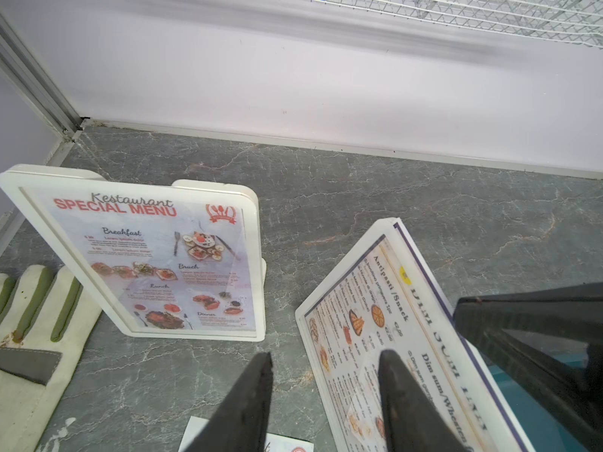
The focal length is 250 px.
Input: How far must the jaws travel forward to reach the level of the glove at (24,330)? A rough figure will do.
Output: 15 cm
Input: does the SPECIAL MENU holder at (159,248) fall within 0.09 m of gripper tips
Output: no
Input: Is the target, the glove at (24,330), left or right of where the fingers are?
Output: left
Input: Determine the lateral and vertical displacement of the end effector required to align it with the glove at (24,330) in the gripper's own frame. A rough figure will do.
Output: 35 cm to the left, 15 cm down
